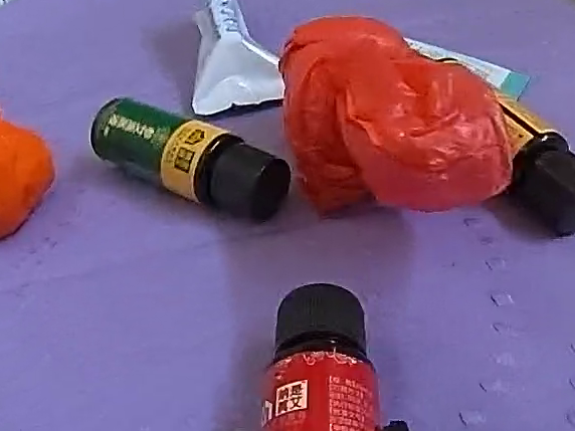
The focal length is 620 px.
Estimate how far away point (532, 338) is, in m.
0.14
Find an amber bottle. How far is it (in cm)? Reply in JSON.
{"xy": [557, 167], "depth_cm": 15.2}
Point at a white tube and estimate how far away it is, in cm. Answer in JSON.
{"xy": [227, 46], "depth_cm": 21.5}
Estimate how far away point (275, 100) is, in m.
0.22
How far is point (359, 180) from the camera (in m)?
0.16
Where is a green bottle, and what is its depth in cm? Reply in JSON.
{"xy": [185, 152], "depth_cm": 17.1}
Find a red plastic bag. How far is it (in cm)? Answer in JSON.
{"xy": [391, 117], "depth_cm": 11.9}
